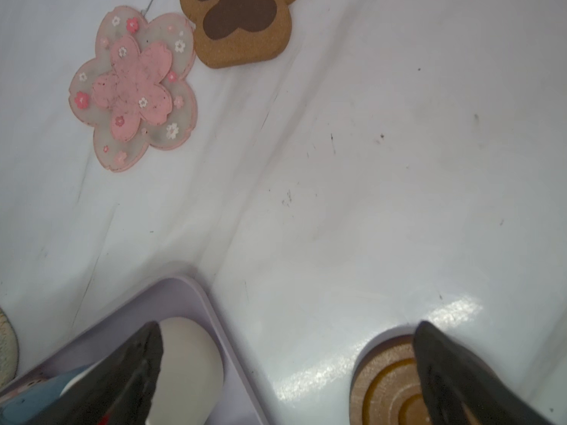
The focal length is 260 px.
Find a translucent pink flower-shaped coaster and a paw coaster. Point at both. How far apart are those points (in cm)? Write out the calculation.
Translucent pink flower-shaped coaster: pixel (133, 97), depth ≈ 25.3 cm
Paw coaster: pixel (237, 8), depth ≈ 22.0 cm
Gap in the image plane ≈ 12.5 cm
Depth gap = 25.3 - 22.0 = 3.3 cm
Distance = sqrt(gap in the image plane^2 + depth gap^2) = sqrt(12.5^2 + 3.3^2) = 12.9 cm
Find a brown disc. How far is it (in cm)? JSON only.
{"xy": [387, 400], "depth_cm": 18.2}
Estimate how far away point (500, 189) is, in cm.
17.3
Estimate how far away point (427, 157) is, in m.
0.18
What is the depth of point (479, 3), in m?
0.18
